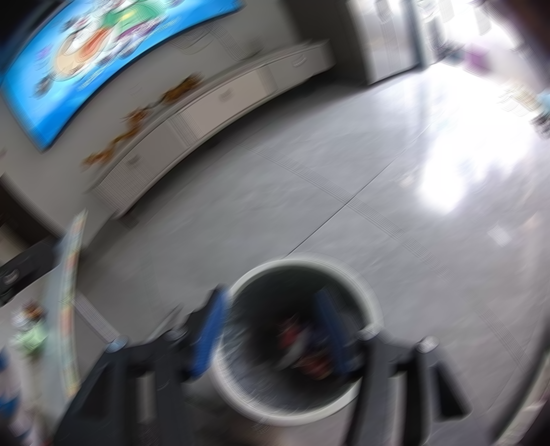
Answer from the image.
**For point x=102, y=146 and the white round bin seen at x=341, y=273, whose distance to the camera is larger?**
My answer is point x=102, y=146.

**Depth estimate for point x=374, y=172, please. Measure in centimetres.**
It's roughly 68.8 cm from the lens.

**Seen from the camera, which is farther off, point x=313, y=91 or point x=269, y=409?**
The farther one is point x=313, y=91.

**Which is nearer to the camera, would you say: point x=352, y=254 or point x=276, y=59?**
Point x=352, y=254 sits closer.

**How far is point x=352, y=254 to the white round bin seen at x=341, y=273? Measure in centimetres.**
Approximately 31.2 cm.

